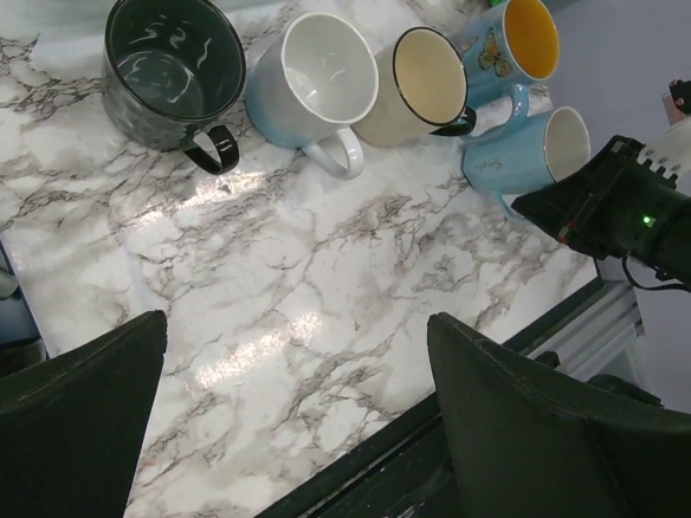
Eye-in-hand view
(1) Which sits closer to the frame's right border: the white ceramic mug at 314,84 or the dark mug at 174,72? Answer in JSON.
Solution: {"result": "the white ceramic mug"}
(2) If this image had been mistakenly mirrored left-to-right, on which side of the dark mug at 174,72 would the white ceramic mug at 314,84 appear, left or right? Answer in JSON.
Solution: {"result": "left"}
